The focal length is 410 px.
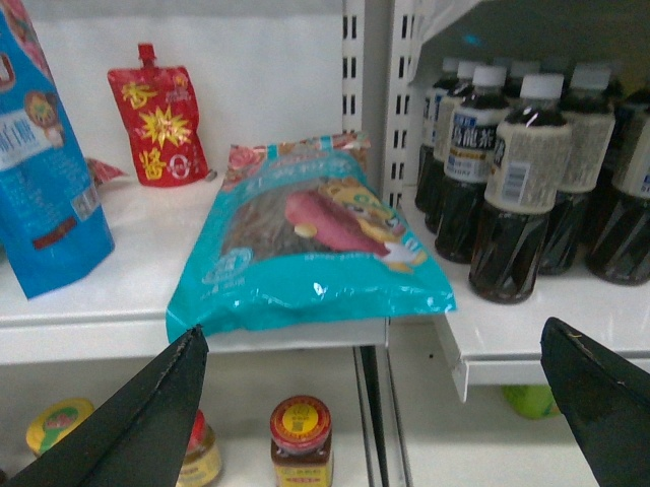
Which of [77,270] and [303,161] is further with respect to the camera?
[303,161]

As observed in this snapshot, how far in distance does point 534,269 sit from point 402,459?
0.328 meters

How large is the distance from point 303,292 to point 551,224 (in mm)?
287

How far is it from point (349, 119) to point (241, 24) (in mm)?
188

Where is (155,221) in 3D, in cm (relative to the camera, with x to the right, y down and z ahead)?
(-20.2, -3.4, 46.5)

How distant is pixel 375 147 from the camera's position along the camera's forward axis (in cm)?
63.3

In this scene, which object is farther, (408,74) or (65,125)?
(408,74)

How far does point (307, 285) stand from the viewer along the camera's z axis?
28.9 centimetres

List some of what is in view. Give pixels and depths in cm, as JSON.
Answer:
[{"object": "teal snack bag", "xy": [305, 245], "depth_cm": 32.0}, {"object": "red pouch", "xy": [160, 113], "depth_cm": 52.0}, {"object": "blue bag", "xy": [41, 174], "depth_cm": 32.8}]

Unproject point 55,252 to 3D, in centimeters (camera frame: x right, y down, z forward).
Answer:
(-23.1, 0.0, 33.7)

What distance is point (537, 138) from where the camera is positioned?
1.071ft

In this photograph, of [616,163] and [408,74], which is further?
[408,74]

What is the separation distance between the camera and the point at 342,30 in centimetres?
53.4

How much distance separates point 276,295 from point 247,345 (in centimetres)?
5.5

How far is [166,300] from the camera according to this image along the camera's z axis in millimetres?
331

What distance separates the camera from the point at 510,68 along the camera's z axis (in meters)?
0.441

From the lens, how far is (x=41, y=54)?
1.124 feet

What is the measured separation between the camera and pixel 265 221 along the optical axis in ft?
1.219
